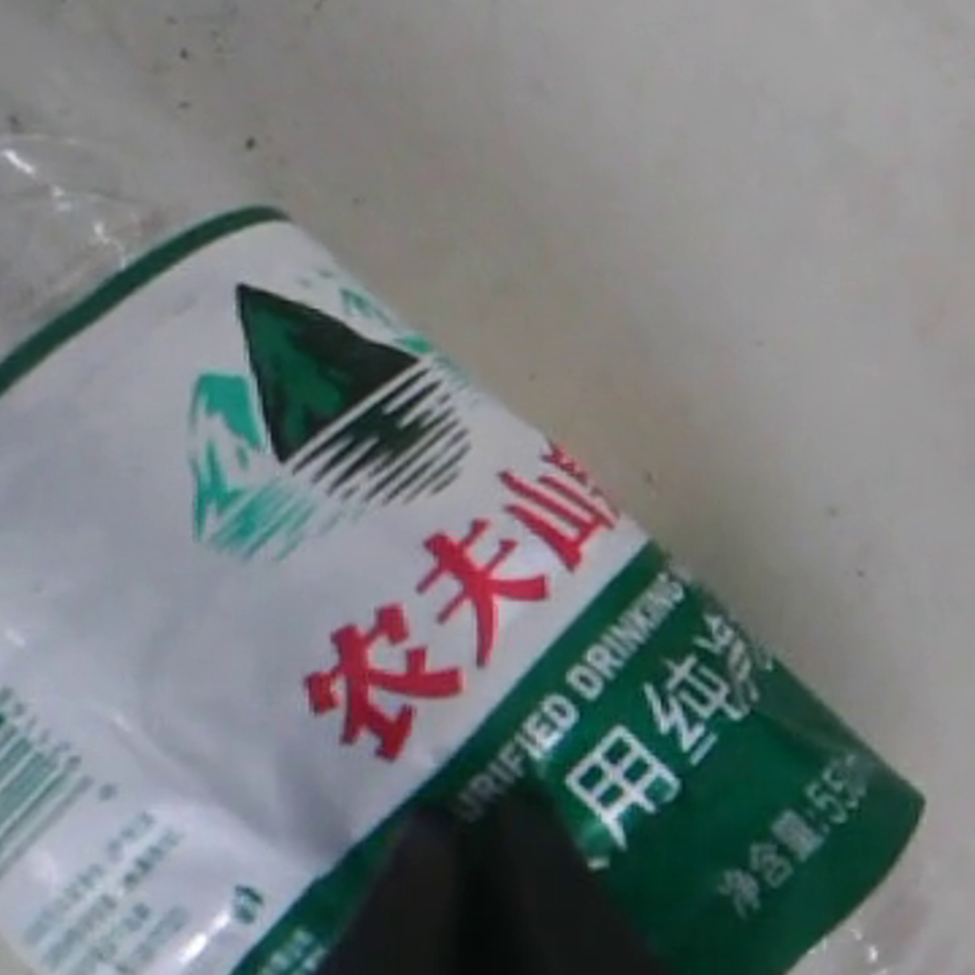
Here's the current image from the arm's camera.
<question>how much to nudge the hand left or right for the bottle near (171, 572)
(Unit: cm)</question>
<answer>Left: 2.7 cm.</answer>
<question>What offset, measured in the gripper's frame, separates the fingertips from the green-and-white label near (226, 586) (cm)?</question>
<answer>Left: 2.2 cm, up: 2.9 cm, forward: 0.5 cm.</answer>
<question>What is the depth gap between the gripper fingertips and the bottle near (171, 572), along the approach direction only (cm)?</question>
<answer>Around 0.6 cm.</answer>
